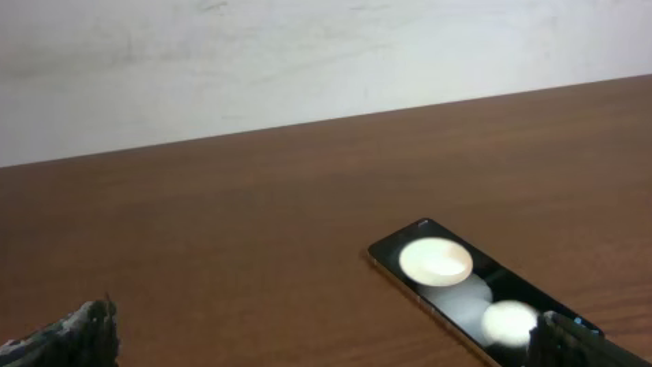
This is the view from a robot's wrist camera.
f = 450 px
(1) What lateral offset separates the phone from the gripper's fingertips, in centimetres?
Solution: right: 10.8
(2) How far should I advance the hand so its fingertips are level with the phone, in centimetres?
Solution: 17.0
